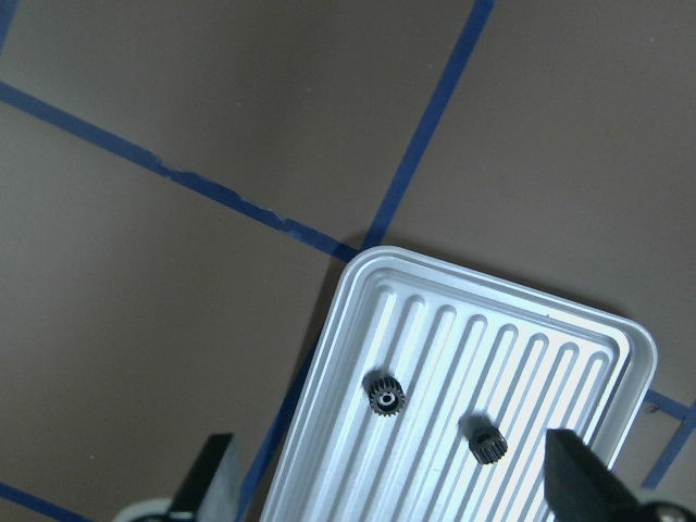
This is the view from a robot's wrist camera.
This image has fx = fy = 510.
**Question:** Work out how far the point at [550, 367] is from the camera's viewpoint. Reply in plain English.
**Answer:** It's about 311 mm away.

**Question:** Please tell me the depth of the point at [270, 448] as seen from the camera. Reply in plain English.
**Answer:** Looks like 322 mm.

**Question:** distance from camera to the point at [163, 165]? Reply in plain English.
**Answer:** I'd say 290 mm.

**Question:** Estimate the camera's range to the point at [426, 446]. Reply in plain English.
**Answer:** Its depth is about 320 mm.

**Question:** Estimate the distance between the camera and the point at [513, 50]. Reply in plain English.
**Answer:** Somewhere near 280 mm.

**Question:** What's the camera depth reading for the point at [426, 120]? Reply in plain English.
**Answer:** It's 286 mm away.

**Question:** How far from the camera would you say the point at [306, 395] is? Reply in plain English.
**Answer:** The camera is 310 mm from the point at [306, 395].

